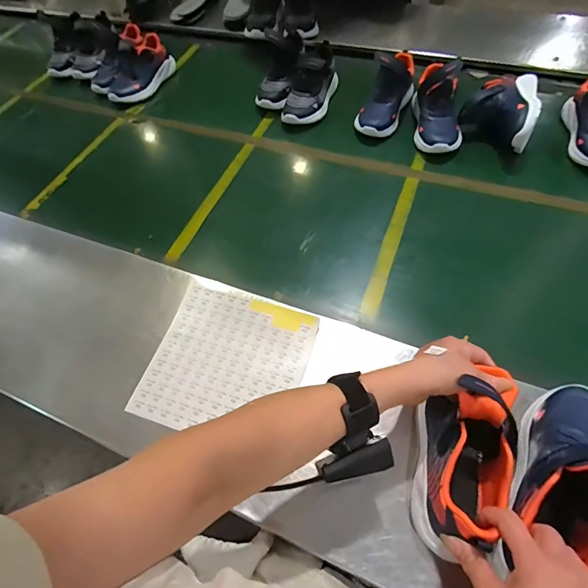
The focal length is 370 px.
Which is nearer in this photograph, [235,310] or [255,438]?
[255,438]

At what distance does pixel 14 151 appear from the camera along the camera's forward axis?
92.6 centimetres

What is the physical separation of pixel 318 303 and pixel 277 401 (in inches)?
11.49

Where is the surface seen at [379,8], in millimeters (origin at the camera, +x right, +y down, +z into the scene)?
(232, -775, 1006)

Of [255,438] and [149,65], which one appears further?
[149,65]

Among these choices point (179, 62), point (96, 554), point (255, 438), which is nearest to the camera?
point (96, 554)

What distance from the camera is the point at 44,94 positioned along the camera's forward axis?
2.967 feet

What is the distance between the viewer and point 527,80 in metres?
0.698

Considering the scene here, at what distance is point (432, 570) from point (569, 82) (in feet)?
3.281

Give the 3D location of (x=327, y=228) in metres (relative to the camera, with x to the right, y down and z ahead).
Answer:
(0.060, -0.118, 0.667)

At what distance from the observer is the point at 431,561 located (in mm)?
374

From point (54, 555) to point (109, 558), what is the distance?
0.027m

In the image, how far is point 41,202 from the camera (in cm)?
75.1

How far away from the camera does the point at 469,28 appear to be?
2043 millimetres

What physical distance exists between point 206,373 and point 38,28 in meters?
1.397

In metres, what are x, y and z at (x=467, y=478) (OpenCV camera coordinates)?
(0.186, 0.198, 0.397)

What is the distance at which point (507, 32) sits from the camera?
2005mm

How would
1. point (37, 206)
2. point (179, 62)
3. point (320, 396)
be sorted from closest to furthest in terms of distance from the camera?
point (320, 396)
point (37, 206)
point (179, 62)

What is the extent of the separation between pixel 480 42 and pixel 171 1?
184.5 centimetres

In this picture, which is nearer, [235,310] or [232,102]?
[235,310]

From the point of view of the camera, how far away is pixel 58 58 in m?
0.903

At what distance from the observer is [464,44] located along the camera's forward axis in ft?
6.903

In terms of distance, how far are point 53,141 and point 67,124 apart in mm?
60
